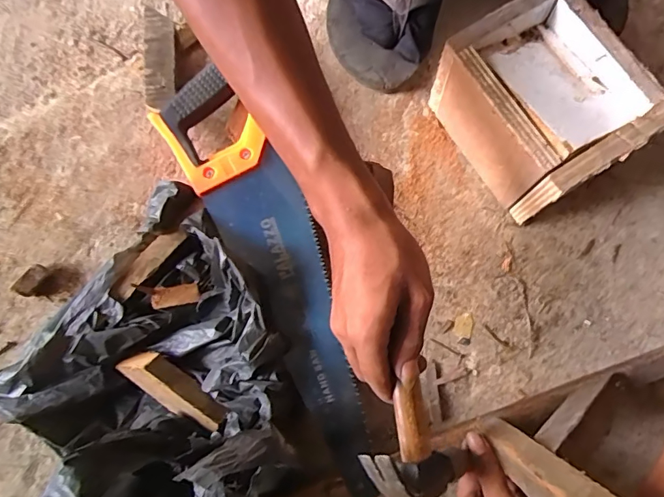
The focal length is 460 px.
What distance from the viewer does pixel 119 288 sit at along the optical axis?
0.430 m

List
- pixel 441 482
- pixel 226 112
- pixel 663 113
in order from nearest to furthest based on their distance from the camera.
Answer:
pixel 441 482 < pixel 663 113 < pixel 226 112

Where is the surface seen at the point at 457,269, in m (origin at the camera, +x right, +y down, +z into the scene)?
(0.124, 0.021, 0.455)

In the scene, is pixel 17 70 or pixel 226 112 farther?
pixel 17 70

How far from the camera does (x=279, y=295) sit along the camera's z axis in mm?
415

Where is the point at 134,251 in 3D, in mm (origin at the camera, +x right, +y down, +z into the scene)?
(-188, 3, 447)

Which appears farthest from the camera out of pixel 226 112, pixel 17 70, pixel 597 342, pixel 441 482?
pixel 17 70

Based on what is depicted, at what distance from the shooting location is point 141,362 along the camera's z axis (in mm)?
408

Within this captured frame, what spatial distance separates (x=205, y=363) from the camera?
427mm

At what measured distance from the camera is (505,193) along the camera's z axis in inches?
17.49

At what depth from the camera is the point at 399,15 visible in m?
0.464

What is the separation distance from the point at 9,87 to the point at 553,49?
0.593 meters

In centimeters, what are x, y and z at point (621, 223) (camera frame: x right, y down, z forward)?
(28.7, -2.4, 45.1)

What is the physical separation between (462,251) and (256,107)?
25.2 centimetres

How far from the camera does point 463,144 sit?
0.466m

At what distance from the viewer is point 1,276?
467mm

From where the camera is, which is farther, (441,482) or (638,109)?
(638,109)

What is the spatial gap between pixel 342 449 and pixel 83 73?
0.505 m

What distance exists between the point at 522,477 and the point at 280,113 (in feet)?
0.911

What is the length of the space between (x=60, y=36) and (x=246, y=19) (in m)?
0.404

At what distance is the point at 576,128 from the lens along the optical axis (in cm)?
36.8

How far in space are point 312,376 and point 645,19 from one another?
0.520 metres
